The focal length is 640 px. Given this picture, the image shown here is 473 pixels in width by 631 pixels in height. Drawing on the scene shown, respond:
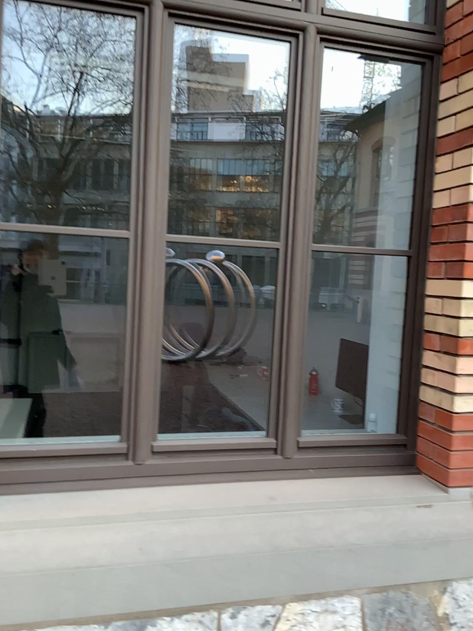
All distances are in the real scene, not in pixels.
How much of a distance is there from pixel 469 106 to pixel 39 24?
2361 mm

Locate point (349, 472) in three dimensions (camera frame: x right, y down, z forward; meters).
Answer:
(0.44, 0.61, 2.49)

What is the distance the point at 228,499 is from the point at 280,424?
416 millimetres

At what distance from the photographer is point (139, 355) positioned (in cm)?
229

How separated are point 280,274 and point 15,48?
214cm

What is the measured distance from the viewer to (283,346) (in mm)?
2413

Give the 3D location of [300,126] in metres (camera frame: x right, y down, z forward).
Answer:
(0.24, -0.71, 2.41)

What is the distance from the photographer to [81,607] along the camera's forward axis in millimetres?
1985

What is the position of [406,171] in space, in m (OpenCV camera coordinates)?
(0.74, -0.62, 2.74)

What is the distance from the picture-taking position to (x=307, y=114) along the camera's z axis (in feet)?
7.91

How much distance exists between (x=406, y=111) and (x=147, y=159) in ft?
4.25

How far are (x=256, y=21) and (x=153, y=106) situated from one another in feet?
1.64

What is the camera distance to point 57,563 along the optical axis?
6.41 feet

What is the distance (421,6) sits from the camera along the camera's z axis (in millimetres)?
2670

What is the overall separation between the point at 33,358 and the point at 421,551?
10.7 feet

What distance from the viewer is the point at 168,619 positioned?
2.06m

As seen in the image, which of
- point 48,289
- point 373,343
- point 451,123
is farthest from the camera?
point 48,289

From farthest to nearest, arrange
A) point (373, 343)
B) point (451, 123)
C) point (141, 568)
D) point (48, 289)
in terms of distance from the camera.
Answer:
point (48, 289) → point (373, 343) → point (451, 123) → point (141, 568)

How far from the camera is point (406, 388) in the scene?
8.54ft

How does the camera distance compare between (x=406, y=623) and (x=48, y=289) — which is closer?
(x=406, y=623)

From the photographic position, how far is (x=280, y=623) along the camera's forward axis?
7.13 feet

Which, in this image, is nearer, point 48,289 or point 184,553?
point 184,553

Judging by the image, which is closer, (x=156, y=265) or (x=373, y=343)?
(x=156, y=265)
